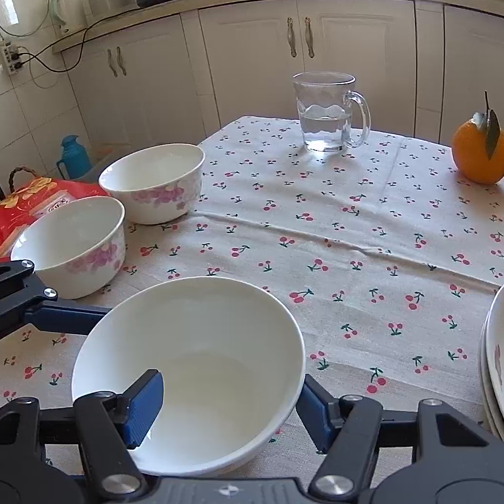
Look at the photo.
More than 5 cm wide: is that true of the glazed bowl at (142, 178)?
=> Yes
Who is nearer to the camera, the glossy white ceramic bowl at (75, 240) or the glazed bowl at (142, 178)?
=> glossy white ceramic bowl
